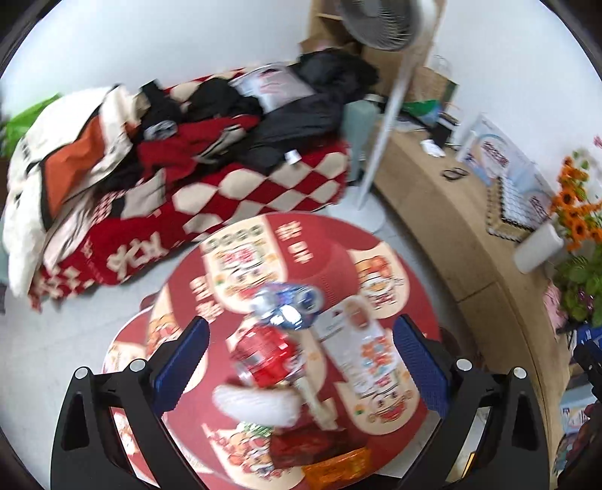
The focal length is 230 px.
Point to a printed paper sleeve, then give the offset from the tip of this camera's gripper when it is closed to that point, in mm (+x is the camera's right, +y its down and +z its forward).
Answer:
[371, 358], offset (130, 161, 242)

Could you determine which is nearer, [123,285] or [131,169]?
[131,169]

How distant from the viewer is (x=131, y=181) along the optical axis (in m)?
0.645

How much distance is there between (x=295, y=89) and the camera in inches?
27.08

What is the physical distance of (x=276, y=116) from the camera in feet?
2.262

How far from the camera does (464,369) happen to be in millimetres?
59

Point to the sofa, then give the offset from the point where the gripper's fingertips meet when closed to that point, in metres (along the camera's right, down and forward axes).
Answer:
(263, 189), offset (-0.125, -0.250, 0.656)

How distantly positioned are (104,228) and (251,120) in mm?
623

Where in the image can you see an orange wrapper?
[339,467]

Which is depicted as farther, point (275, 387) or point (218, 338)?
point (218, 338)

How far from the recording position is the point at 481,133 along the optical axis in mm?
588

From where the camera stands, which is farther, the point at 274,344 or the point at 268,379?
the point at 274,344

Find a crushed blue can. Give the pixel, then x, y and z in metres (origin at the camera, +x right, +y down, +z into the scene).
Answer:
(290,305), at (-0.017, 0.098, 0.402)

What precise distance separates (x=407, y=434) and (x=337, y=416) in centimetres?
15.7

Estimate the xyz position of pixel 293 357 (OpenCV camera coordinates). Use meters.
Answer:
(-0.010, 0.166, 0.331)

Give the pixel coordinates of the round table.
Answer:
[327,256]

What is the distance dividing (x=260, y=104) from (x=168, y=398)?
0.841 meters

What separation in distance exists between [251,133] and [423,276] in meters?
0.942

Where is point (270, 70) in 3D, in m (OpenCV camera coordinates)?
(-0.117, -0.720, 0.716)

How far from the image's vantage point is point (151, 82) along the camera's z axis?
0.632 meters

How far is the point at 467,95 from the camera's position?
0.626m

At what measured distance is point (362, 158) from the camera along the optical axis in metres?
0.896

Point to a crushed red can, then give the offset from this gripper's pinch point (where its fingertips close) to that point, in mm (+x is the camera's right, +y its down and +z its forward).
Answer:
[263,354], offset (-56, 130, 207)
